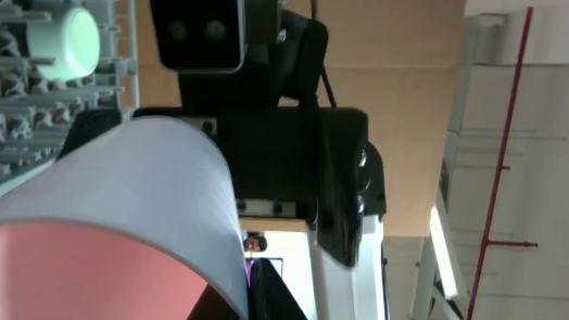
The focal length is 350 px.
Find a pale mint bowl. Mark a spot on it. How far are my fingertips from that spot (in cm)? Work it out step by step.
Where the fingertips would meet: pixel (242, 275), depth ≈ 9.5 cm
Pale mint bowl: pixel (74, 43), depth ≈ 47.0 cm
Ahead = object depth − fingertip depth = 47.0 − 9.5 = 37.5 cm
Right of the fingertips ≈ -22.9 cm
Down from the fingertips ≈ -17.8 cm
Total distance = √(ahead² + right² + down²) = √(37.5² + (-22.9)² + (-17.8)²) = 47.4 cm
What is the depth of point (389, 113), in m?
0.791
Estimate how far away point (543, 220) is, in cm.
286.7
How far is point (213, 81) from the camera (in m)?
0.202
